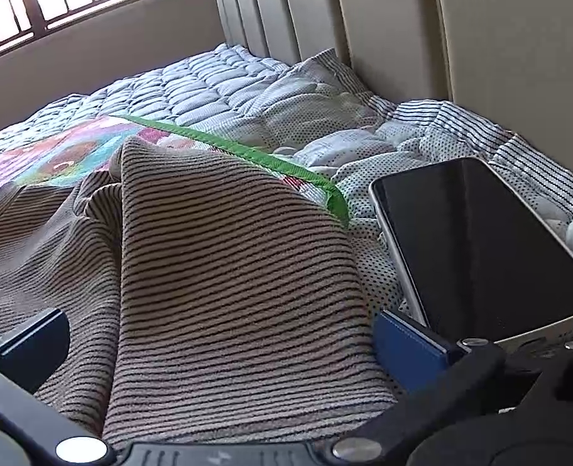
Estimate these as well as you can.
**Give me the depth of the dark-screened phone seen at x=485, y=248. Answer in centimeters. Answer in a sentence.**
The dark-screened phone seen at x=485, y=248 sits 19.2 cm from the camera.

**How far is it from the spot at x=239, y=87 over to the dark-screened phone seen at x=485, y=248? Answer in centimeters. Answer in a sentence.**
The direct distance between the spot at x=239, y=87 and the dark-screened phone seen at x=485, y=248 works out to 49.0 cm.

**10 cm — is the spot at x=445, y=287 closer than that to the camera? Answer yes or no.**
no

**Estimate the camera's range to the spot at x=546, y=251. Answer in centimeters. Answer in a sentence.**
Looking through the camera, the spot at x=546, y=251 is about 17.8 cm away.

**From this vantage point, how far off is the spot at x=217, y=278? Answer in centimeters. Answer in a sentence.**
Measured from the camera, the spot at x=217, y=278 is 18.8 cm away.

**What's the camera's distance to the spot at x=572, y=212? Answer in centimeters. Answer in a sentence.**
The spot at x=572, y=212 lies at roughly 20.6 cm from the camera.

